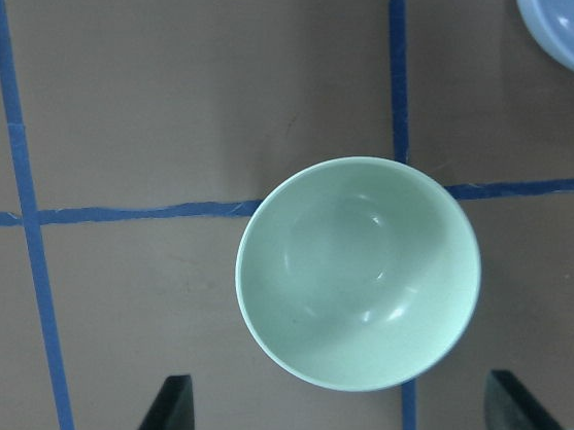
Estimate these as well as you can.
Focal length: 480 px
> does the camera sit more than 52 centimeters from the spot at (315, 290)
No.
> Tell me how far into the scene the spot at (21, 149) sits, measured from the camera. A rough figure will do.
30 centimeters.
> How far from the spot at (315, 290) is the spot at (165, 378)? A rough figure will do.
12 centimeters.
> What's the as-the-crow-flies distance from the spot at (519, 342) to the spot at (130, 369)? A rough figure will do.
27 centimeters.
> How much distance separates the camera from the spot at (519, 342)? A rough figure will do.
33 centimeters.
